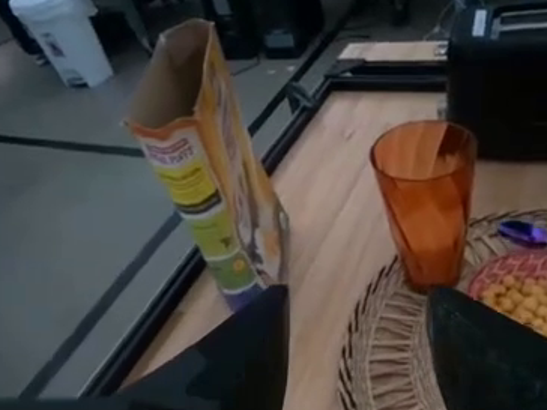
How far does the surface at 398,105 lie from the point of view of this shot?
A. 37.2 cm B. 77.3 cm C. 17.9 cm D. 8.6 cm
B.

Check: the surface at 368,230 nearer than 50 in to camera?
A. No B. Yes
B.

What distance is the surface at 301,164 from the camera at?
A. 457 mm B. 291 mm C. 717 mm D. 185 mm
C.

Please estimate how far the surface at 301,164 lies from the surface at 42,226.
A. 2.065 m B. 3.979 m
A.

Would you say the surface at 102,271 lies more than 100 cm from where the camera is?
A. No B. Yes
B.

